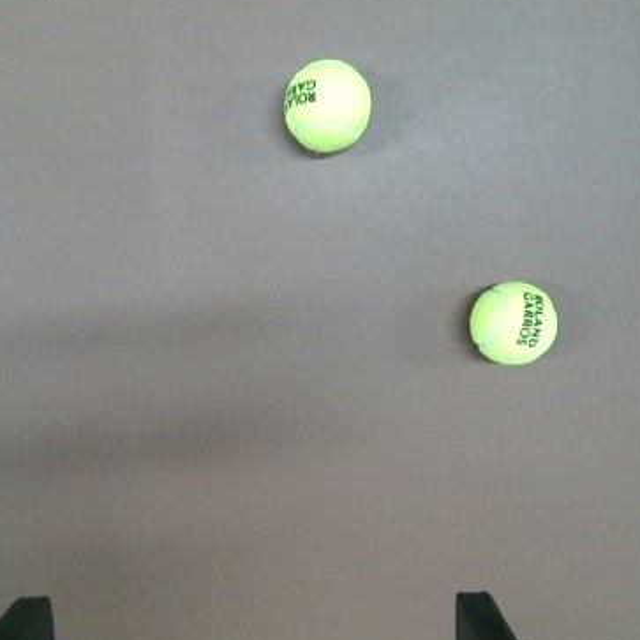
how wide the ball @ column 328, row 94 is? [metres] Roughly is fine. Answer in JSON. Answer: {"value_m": 0.07}
